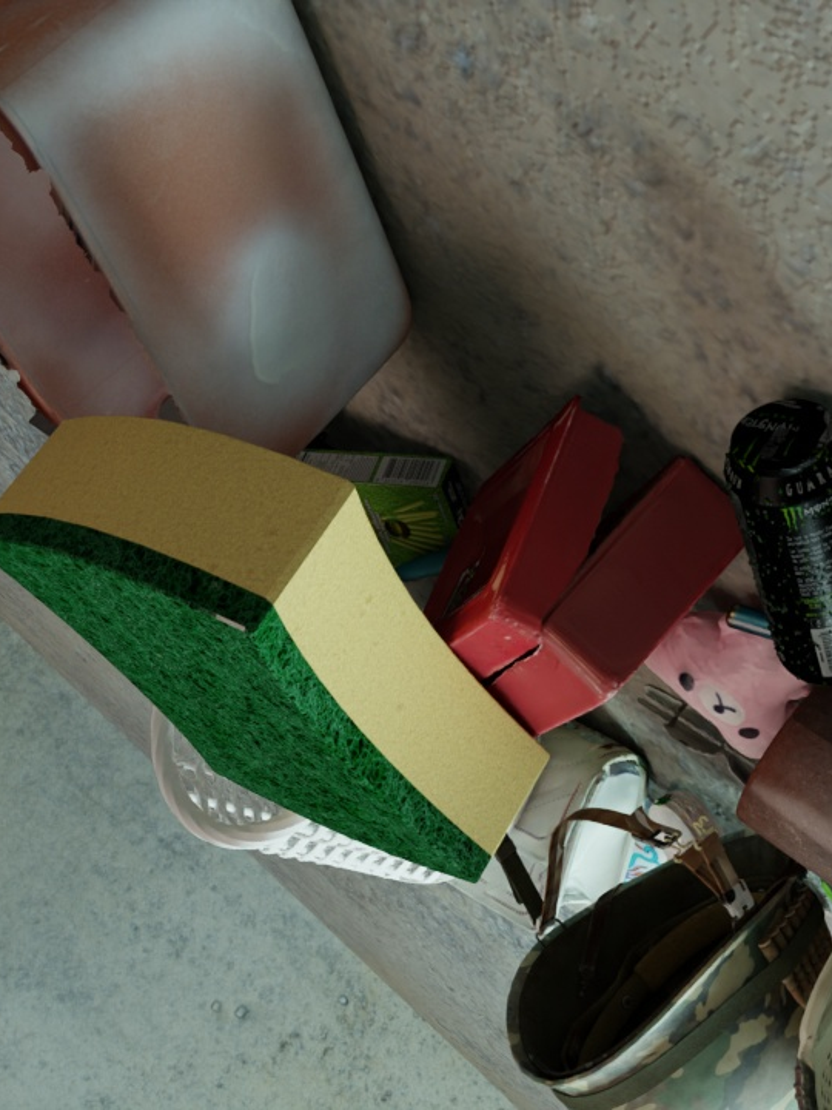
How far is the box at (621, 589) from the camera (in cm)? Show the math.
Edges: (692, 458), (486, 686)
Real size ≈ 15.3 cm
Apparent size = √((692 - 486)² + (686 - 458)²) = 307 px
Focal length ≈ 1410 px
Depth = focal length × real size / apparent size = 1410 × 15.3 / 307 = 70.3 cm
